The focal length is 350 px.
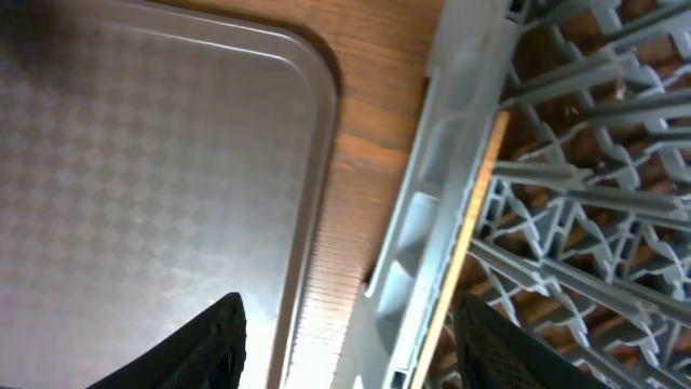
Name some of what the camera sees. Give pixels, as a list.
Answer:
- chopstick [465,233]

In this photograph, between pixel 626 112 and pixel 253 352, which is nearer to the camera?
pixel 626 112

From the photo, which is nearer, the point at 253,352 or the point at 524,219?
the point at 524,219

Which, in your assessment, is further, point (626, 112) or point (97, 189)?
point (97, 189)

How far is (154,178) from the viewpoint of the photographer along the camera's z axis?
0.245m

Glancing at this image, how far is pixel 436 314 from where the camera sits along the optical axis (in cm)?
23.4

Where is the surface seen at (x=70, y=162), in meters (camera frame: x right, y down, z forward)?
(-0.190, -0.021, 0.243)

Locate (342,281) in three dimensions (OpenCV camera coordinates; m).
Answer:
(0.000, 0.065, 0.256)

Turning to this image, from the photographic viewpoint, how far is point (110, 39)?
0.236 m

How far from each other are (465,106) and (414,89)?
0.095 meters

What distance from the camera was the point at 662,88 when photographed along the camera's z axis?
0.733 ft

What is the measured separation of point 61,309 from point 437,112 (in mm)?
294

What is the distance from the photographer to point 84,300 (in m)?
0.253

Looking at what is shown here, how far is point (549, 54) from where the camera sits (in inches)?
9.44

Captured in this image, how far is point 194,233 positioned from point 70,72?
13.8 centimetres

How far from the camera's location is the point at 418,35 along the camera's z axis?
241 millimetres

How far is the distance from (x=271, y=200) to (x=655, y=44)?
285mm

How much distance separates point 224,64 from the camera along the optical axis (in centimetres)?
23.9
